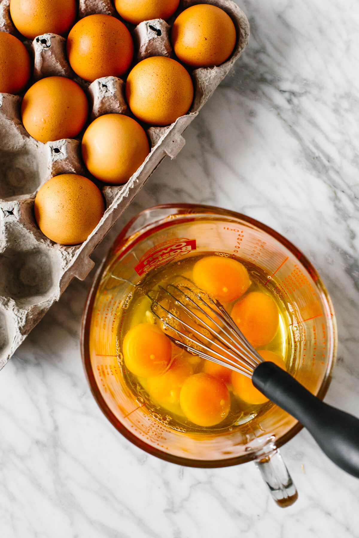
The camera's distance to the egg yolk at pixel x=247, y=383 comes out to 37 cm.
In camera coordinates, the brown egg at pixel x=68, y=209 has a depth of 37 cm.
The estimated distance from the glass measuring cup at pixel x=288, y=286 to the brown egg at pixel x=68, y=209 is 15 cm.
